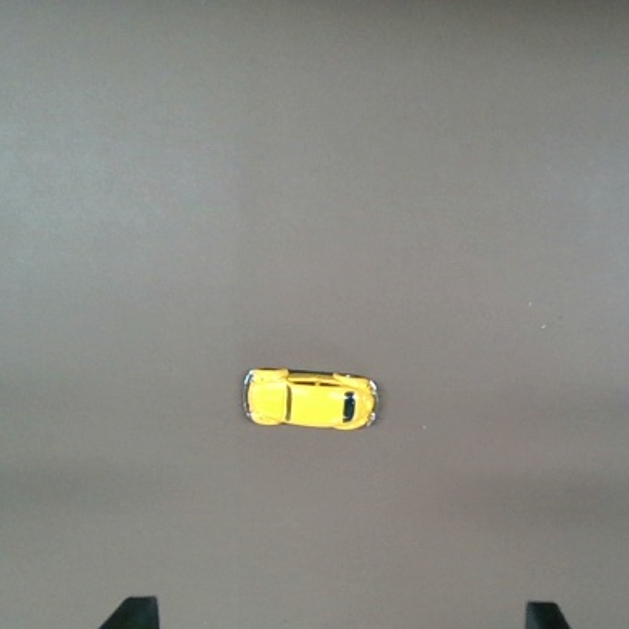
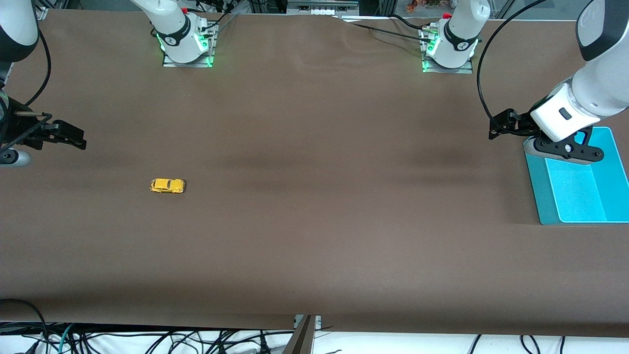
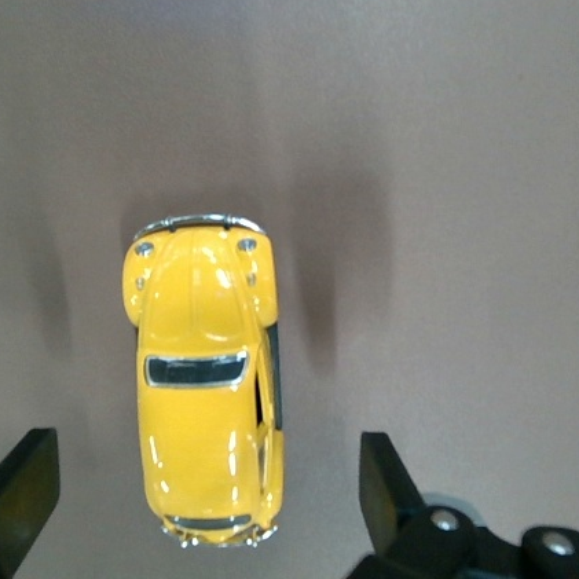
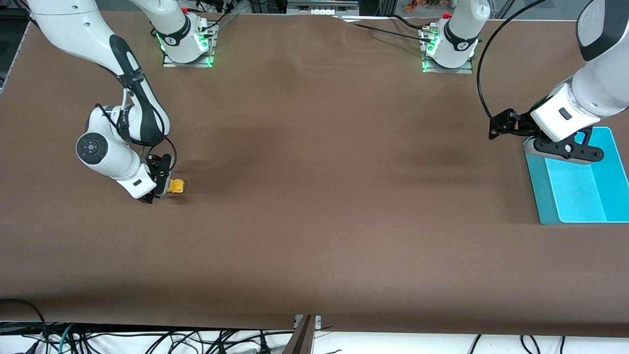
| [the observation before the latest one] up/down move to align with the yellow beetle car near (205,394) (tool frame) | 2.2 centimetres up |
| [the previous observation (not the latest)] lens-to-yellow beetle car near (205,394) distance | 14.8 centimetres |
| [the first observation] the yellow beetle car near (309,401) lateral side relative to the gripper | left |
